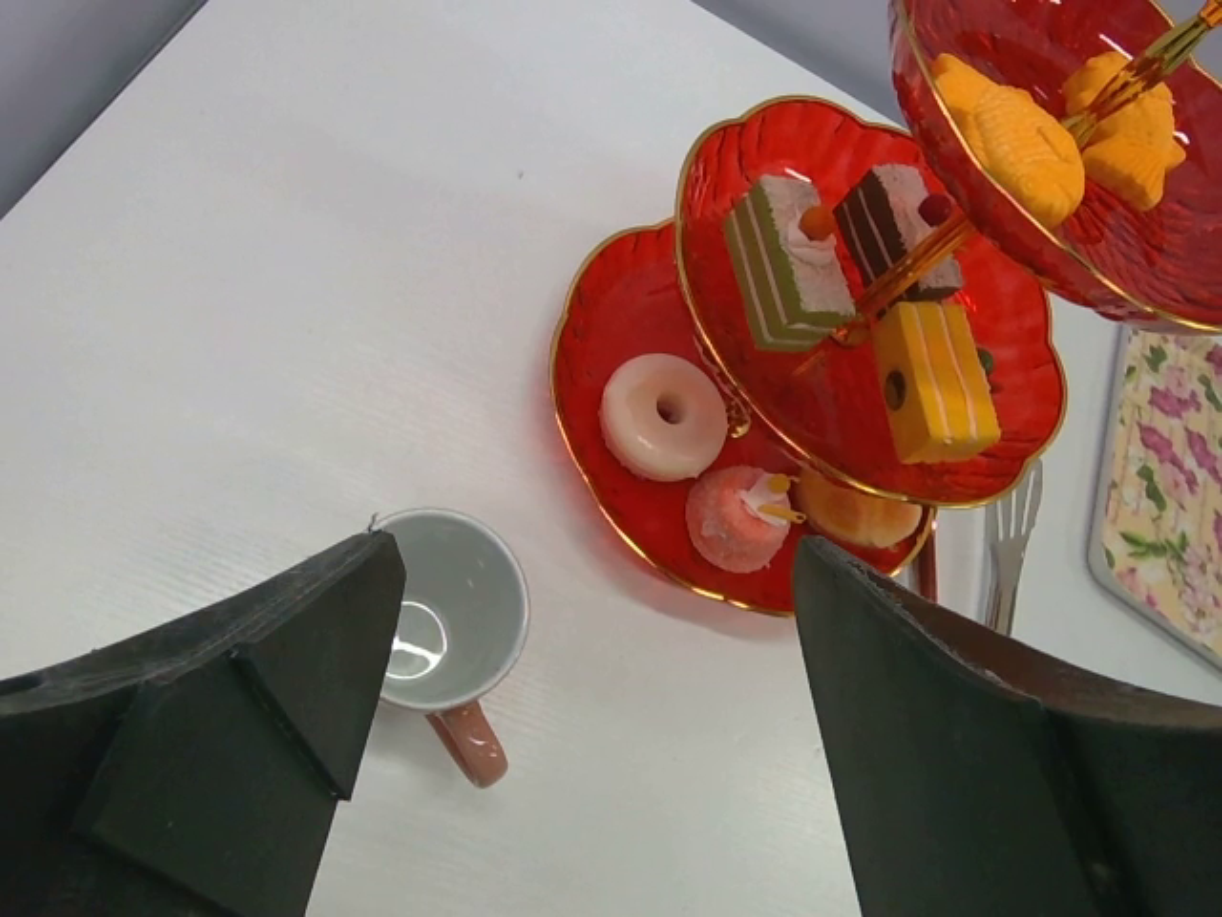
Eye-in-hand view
1. is the pink doughnut at <736, 535> thinner than 10 centimetres across
Return a boolean.
True
2. How much is the distance from the flowered tray at <1156, 539> to the pink doughnut at <736, 535>? Answer in cm.
36.2 centimetres
3. Please compare the pink doughnut at <736, 535> and the flowered tray and say which is nearer to the camera.
The pink doughnut
4. How far does the pale doughnut at <663, 409> lie from the point of view of this shot? Answer in cm.
39.5 centimetres
